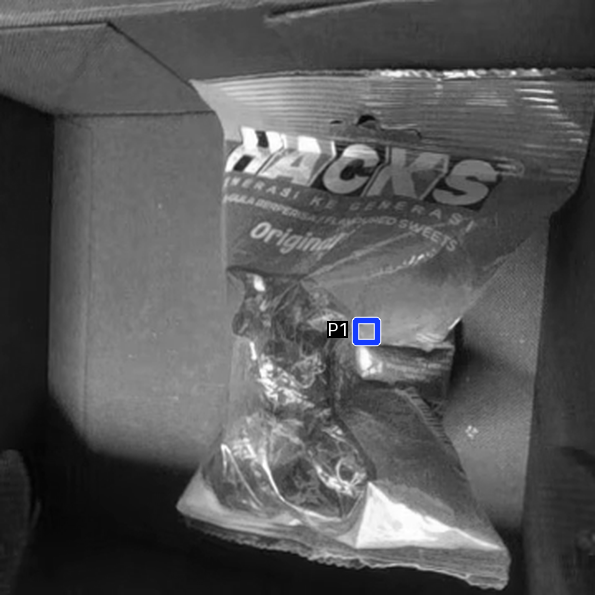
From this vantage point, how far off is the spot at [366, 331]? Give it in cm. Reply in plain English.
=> 14.4 cm from the camera.
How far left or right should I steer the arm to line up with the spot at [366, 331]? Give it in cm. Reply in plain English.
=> Should be 2.3 cm right.
